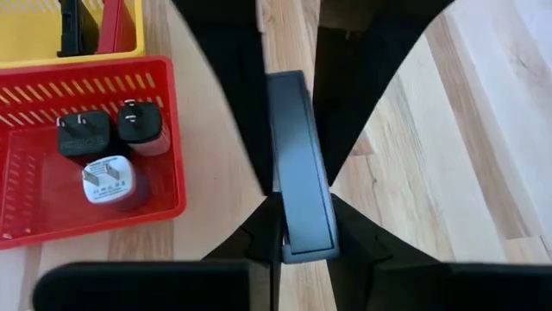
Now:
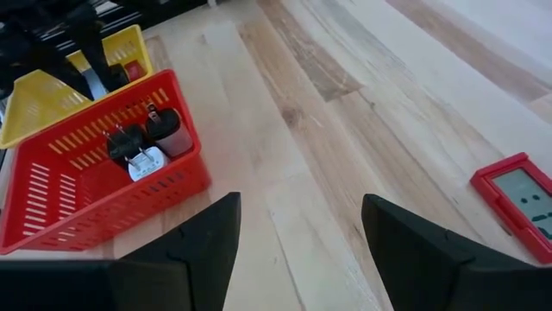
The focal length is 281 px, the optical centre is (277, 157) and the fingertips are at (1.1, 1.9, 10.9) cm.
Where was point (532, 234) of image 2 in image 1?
out of view
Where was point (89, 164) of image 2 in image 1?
[25, 123]
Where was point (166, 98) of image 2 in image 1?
[151, 84]
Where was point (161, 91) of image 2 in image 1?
[148, 76]
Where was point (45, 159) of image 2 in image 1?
out of view
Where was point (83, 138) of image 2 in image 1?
[24, 97]
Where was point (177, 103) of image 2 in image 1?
[163, 94]
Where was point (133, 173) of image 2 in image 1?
[88, 186]
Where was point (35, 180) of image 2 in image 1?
out of view
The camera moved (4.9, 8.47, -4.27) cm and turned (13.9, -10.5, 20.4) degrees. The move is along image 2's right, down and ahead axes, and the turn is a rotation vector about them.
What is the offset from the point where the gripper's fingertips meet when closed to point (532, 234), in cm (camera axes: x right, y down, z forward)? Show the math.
In image 1: out of view, so can't triangulate
Estimated depth ≈ 16.2 cm
Right of the camera ≈ 14.9 cm
Down from the camera ≈ 4.5 cm
From the fingertips = (right, down, depth) − fingertips = (14.9, 4.5, 16.2) − (1.1, 1.9, 10.9) = (13.8, 2.6, 5.3) cm
Would closing now pinch that exact spot? no
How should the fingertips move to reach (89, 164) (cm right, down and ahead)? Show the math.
In image 1: (25, 123)
Lens distortion: small
Corrected for the turn = (25, 123) rotated by (-13.9, 10.5, -20.4) degrees = (113, 263)
Shift in y = 263 − 164 = 99 px
Pixels from centre = 263 − 157 = 106 px
Depth = (focal length × move down − pixels from centre × move ahead) / shift = (281 × 8.47 − 106 × (-4.27)) / 99 = (2380.07 − (-452.62)) / 99 = 2832.69 / 99 = 28.6 cm
Right of the camera ≈ -19.3 cm
Down from the camera ≈ 0.7 cm
From the fingertips = (right, down, depth) − fingertips = (-19.3, 0.7, 28.6) − (1.1, 1.9, 10.9) = (-20.4, -1.2, 17.7) cm
Would closing now pinch that exact spot? no
